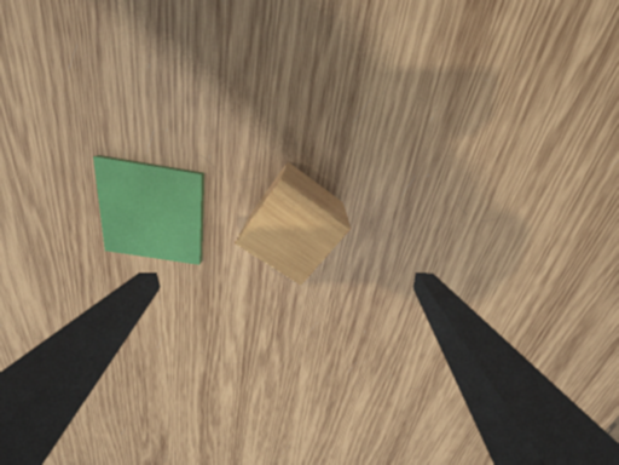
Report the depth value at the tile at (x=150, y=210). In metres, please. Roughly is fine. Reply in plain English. The camera sees the tile at (x=150, y=210) at a depth of 0.20 m.
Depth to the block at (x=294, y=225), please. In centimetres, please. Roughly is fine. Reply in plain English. From the viewpoint of this photo, the block at (x=294, y=225) is 16 cm away.
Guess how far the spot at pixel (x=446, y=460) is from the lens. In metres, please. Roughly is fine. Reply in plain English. The spot at pixel (x=446, y=460) has a depth from the camera of 0.31 m.
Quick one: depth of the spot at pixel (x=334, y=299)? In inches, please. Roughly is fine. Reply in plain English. Looking through the camera, the spot at pixel (x=334, y=299) is about 9 in away.
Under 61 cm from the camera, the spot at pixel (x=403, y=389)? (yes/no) yes
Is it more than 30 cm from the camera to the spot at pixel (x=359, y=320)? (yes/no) no
